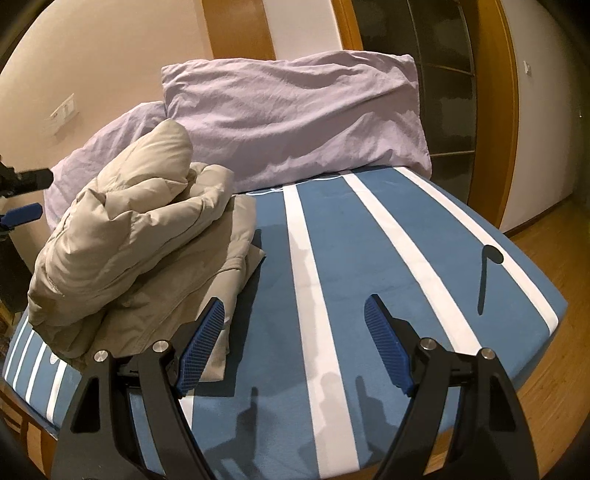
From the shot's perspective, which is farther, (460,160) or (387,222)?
(460,160)

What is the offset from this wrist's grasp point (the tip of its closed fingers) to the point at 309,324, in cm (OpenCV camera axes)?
(1.4, 4.3, 7.6)

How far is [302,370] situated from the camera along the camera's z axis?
16.6 cm

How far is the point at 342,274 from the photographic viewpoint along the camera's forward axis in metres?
0.250

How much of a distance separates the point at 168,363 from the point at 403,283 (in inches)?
8.68

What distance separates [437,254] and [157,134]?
1.108 ft

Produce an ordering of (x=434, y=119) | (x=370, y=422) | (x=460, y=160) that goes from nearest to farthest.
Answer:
(x=370, y=422) < (x=434, y=119) < (x=460, y=160)

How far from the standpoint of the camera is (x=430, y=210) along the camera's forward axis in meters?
0.314

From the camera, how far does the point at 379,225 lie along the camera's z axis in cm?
30.7

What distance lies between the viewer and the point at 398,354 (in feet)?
0.228

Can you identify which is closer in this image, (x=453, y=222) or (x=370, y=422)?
(x=370, y=422)

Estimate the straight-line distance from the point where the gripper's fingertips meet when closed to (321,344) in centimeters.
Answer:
8.1

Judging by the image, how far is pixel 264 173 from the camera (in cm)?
46.5

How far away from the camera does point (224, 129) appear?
0.414 meters

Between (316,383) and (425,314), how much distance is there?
11.7 centimetres

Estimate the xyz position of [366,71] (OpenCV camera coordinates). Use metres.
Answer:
(0.176, -0.410, 0.415)

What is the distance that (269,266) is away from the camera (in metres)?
0.290

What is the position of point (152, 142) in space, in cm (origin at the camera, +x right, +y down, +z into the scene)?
(-13.7, -9.4, 17.1)

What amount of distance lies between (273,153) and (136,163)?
322mm

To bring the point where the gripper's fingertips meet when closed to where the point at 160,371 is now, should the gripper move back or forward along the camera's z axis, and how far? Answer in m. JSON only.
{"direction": "back", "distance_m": 0.073}

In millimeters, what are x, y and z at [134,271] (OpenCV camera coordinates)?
(-124, 24, 142)

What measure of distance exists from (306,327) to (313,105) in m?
0.433

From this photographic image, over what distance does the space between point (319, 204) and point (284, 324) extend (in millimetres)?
237

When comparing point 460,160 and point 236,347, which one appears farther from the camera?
point 460,160

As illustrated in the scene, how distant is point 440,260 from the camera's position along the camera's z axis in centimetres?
22.7

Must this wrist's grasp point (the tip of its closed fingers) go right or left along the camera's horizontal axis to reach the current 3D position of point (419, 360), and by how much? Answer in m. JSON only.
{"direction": "right", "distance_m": 0.044}

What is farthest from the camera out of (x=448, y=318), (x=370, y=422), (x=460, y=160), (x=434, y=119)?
(x=460, y=160)
